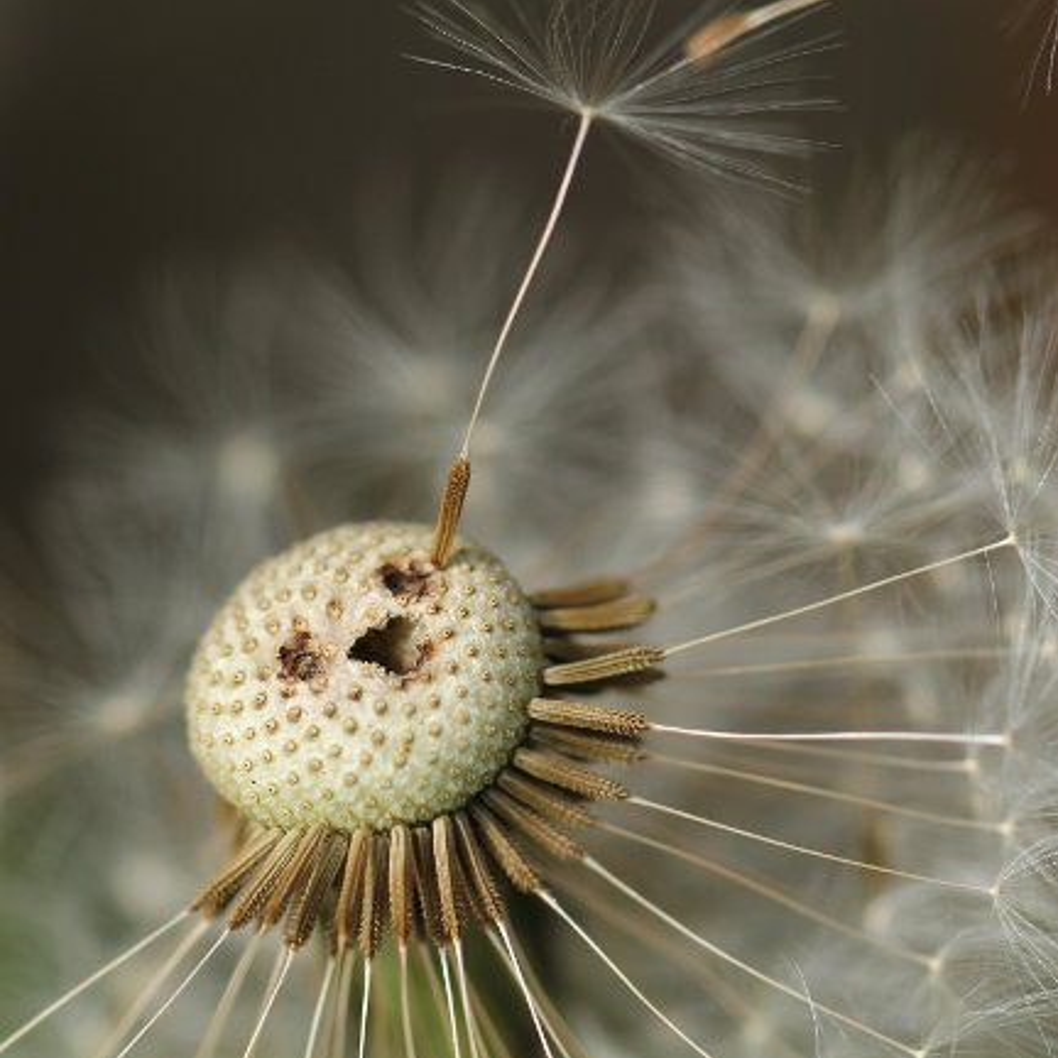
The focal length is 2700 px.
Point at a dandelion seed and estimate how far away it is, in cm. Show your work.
Pixel: (630, 74)
Opposite edges: (424, 6), (806, 143)
Size in pixels = √((806 - 424)² + (143 - 6)²) = 406 px
Real size ≈ 1.1 cm
Distance = focal length × real size / size in pixels = 2700 × 1.1 / 406 = 7.3 cm
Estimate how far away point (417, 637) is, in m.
0.065
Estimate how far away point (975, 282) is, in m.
0.085
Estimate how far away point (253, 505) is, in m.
0.089
